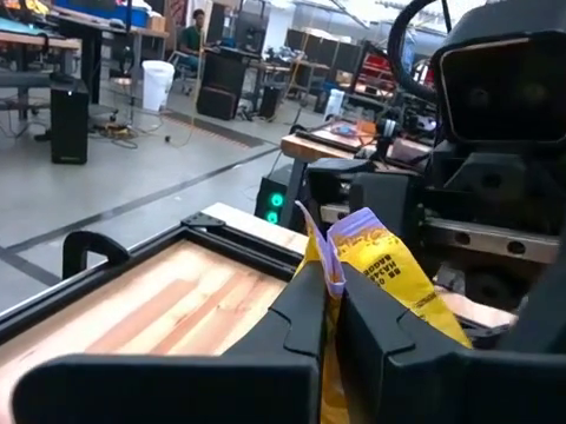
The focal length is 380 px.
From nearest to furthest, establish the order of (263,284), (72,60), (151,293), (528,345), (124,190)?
(528,345) < (151,293) < (263,284) < (124,190) < (72,60)

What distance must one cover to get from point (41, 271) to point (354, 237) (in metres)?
2.12

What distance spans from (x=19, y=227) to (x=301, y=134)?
1.66 m

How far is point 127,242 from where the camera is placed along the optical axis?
227.3cm

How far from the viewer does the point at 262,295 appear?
0.58m

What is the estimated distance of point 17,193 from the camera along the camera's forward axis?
2.50 meters

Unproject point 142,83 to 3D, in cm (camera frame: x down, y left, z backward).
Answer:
(-170.5, 186.0, -510.1)

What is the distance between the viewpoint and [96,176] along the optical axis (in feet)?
9.97

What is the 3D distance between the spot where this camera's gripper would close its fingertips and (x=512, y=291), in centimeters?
10.0

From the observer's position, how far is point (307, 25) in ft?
16.53

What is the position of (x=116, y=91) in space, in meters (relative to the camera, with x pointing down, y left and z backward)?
(-1.587, 2.190, -5.077)

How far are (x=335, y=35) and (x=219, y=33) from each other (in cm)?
156.5

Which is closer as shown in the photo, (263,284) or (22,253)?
(263,284)

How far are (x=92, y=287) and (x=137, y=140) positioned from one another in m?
3.91

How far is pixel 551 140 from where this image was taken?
0.478ft

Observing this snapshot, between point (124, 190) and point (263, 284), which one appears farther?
point (124, 190)

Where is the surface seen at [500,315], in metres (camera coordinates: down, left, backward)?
(0.182, -0.383, -0.654)

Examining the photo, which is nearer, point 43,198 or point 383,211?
point 383,211

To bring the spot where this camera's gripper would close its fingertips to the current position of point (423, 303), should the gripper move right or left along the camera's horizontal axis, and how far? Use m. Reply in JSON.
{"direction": "right", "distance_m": 0.027}

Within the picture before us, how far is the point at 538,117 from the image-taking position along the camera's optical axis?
14.3 cm

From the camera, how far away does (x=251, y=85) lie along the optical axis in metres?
5.76

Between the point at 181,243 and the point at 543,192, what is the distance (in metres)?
0.60

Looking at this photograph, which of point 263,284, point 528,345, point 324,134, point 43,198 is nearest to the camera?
point 528,345

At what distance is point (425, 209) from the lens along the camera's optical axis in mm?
169

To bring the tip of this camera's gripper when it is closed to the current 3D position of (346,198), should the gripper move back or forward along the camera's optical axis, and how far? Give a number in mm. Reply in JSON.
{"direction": "forward", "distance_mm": 97}

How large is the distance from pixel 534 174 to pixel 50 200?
9.440 ft

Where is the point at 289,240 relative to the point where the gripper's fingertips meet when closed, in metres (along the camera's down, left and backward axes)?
(0.036, 0.001, -0.638)
